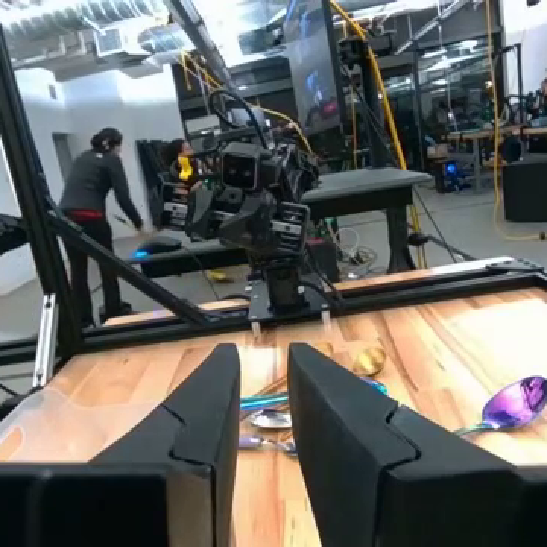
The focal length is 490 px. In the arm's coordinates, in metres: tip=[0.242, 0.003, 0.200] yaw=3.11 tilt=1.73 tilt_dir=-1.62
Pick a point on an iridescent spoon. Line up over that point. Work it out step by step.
Iridescent spoon: at (515, 407)
Spot straight below the gripper: below the image
Error right in the image ≈ 0.207 m
Error up in the image ≈ 0.279 m
Image right, in the arm's axes = (cos(yaw), sin(yaw)) = (cos(3.11), sin(3.11)) = (-1.000, 0.032)
Image up, in the arm's axes = (-sin(yaw), cos(yaw)) = (-0.032, -1.000)
Move = error right · image right + error up · image up = 0.207 · (-1.000, 0.032) + 0.279 · (-0.032, -1.000) = (-0.216, -0.272) m
Goal = tip + move = (0.242, 0.003) + (-0.216, -0.272) = (0.026, -0.269) m
Length of the move = √((-0.216)² + (-0.272)²) = 0.347 m
Lined up before moving (within 0.02 m)? 0.347 ≥ 0.02, so no
